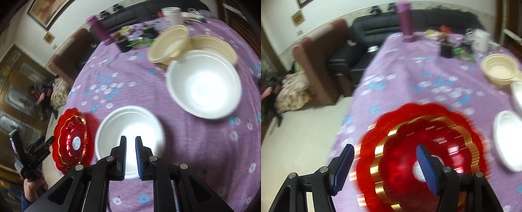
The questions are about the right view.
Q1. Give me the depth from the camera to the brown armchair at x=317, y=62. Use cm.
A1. About 98.8 cm.

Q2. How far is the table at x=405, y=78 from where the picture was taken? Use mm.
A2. About 313 mm from the camera.

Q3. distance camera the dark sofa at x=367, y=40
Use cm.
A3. It's about 133.5 cm away.

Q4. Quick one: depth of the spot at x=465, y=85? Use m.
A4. The camera is 0.282 m from the spot at x=465, y=85.

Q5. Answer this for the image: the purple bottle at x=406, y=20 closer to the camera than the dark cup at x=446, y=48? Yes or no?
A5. No

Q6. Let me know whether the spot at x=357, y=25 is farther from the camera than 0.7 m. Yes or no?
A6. Yes

